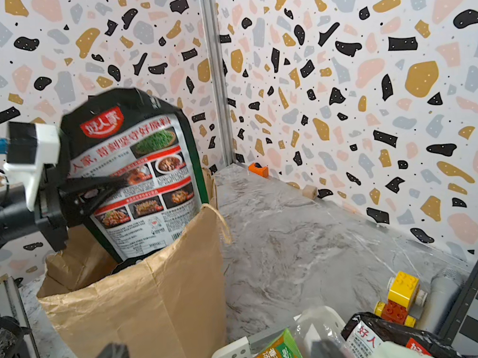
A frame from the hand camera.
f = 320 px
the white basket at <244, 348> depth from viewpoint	48 cm
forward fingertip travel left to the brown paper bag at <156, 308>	19 cm
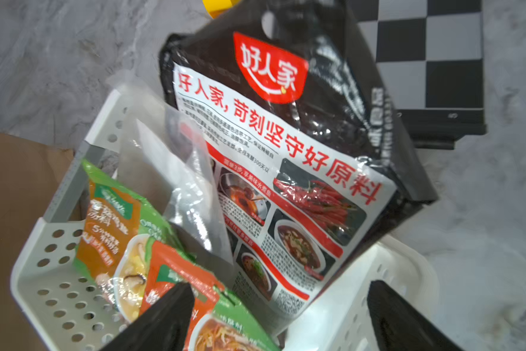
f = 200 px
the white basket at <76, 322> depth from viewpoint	18 cm
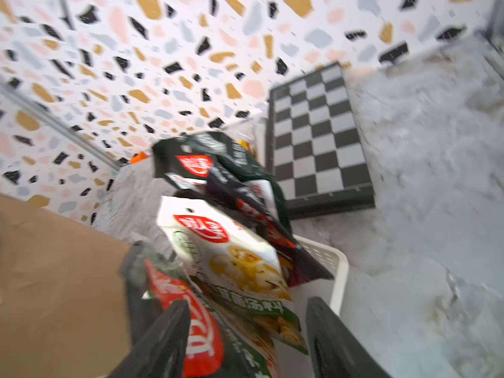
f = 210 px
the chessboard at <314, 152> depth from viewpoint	40 cm
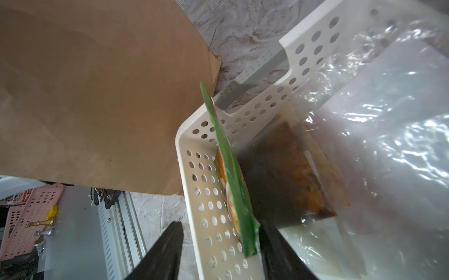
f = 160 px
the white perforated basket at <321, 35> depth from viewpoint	14 cm
